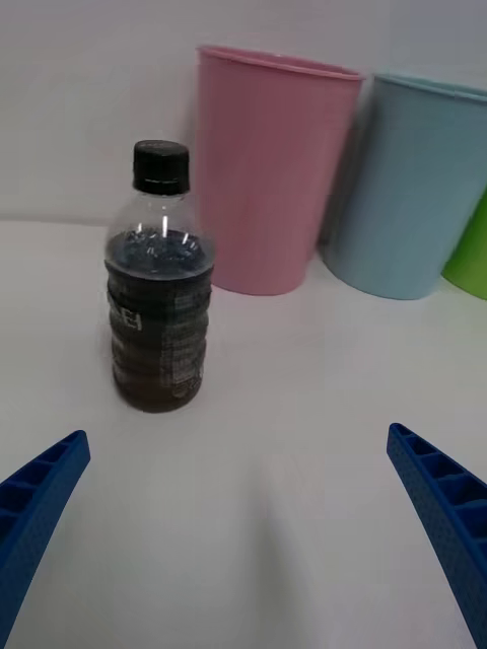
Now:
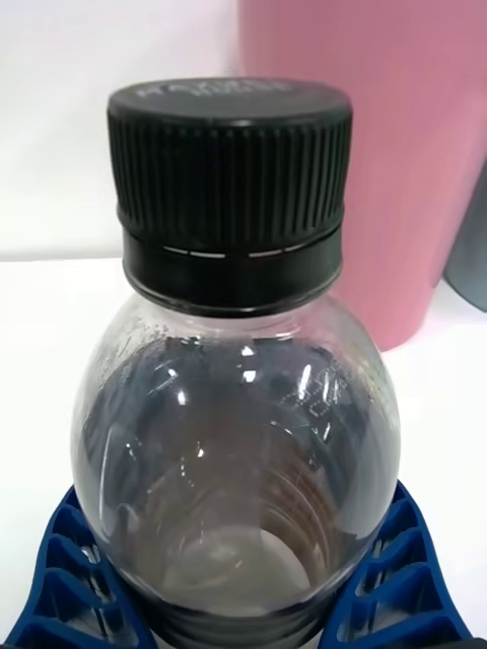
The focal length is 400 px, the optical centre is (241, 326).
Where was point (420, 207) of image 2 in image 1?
[292, 202]
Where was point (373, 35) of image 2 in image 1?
[265, 109]
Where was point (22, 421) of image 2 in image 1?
[36, 308]
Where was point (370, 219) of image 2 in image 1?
[265, 206]
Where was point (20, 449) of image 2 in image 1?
[37, 322]
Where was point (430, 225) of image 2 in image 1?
[299, 214]
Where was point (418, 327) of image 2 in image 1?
[298, 284]
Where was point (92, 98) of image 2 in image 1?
[96, 109]
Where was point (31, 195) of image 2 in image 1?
[38, 169]
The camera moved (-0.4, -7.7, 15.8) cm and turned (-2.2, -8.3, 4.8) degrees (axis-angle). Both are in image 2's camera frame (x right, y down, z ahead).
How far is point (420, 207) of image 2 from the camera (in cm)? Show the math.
Match in image 1: (292, 202)
Lens distortion: small
Without the rotation = (292, 202) rotated by (2.2, 8.3, -4.8) degrees = (342, 175)
Disparity in x = 342 - 420 = -78 px
Pixels from centre = 342 - 241 = 101 px
Depth = (focal length * move right - pixels from centre * move ahead) / disparity = (400 * (-0.4) - 101 * 15.8) / (-78) = (-160 - 1595.8) / (-78) = -1755.8 / (-78) = 22.5 cm
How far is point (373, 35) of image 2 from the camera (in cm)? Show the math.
Match in image 1: (265, 109)
Lens distortion: small
Without the rotation = (265, 109) rotated by (2.2, 8.3, -4.8) degrees = (305, 81)
Disparity in x = 305 - 373 = -68 px
Pixels from centre = 305 - 241 = 64 px
Depth = (focal length * move right - pixels from centre * move ahead) / disparity = (400 * (-0.4) - 64 * 15.8) / (-68) = (-160 - 1011.2) / (-68) = -1171.2 / (-68) = 17.2 cm
